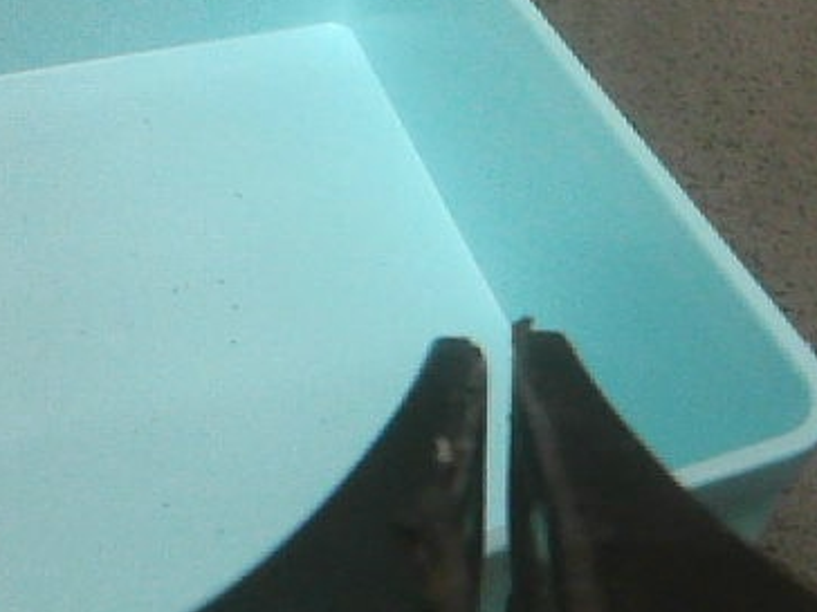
Relative to the jaws, the side-to-side position of the blue box near (176, 119) is 11 centimeters left.
The axial distance from the jaws to the blue box near (176, 119) is 28 centimeters.
